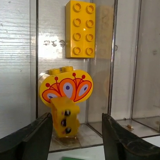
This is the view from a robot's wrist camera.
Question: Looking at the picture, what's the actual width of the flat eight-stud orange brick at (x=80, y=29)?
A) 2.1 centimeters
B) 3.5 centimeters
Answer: B) 3.5 centimeters

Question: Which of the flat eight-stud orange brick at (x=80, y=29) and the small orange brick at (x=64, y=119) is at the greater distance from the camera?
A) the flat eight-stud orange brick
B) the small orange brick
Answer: A) the flat eight-stud orange brick

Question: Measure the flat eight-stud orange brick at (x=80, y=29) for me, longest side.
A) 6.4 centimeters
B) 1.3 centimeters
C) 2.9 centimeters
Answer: A) 6.4 centimeters

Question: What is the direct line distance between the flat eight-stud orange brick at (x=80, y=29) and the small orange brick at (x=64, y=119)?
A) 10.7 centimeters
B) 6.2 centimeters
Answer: A) 10.7 centimeters

